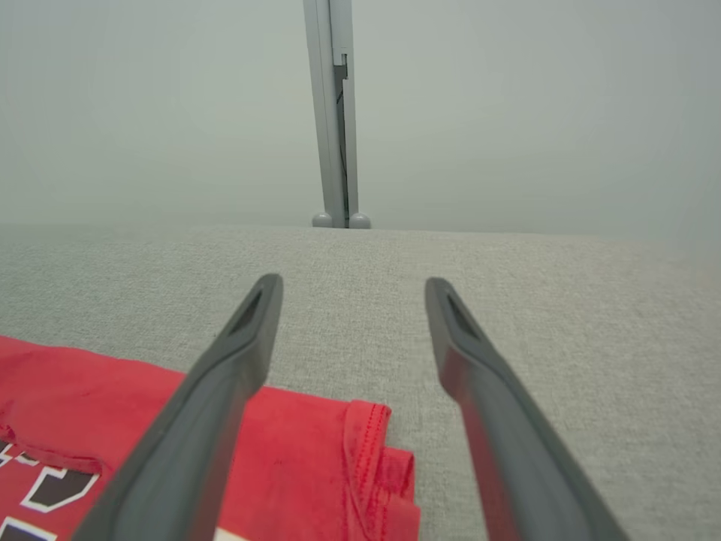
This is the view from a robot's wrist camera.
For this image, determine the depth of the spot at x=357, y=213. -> I'd say 67.6cm.
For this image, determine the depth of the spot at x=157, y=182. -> I'd say 70.3cm.
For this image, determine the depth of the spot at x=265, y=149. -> I'd say 63.2cm.
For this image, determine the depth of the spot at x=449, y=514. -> I'd say 15.3cm.
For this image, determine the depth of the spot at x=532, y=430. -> I'd say 6.5cm.
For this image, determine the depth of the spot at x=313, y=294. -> I'd say 27.8cm.
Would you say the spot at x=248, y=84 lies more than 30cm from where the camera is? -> yes
